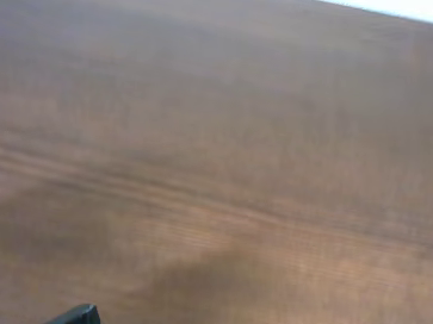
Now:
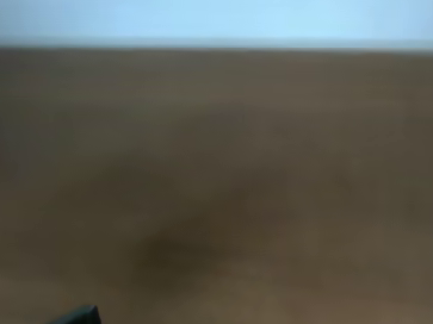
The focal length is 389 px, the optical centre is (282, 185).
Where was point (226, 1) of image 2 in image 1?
out of view
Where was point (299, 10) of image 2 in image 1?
out of view
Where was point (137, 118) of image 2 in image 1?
[58, 8]
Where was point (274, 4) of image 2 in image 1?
out of view
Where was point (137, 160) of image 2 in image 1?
[45, 45]
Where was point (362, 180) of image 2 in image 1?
[330, 108]
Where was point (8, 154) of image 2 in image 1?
out of view
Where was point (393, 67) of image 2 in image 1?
[371, 21]
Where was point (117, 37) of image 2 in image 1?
out of view
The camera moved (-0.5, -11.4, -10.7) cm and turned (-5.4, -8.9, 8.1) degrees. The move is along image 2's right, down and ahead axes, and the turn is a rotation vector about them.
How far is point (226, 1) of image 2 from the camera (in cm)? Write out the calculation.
Same point in image 1: out of view, so can't triangulate
Estimated depth ~ 58.9 cm
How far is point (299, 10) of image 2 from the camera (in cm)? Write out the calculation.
Same point in image 1: out of view, so can't triangulate
Estimated depth ~ 58.5 cm
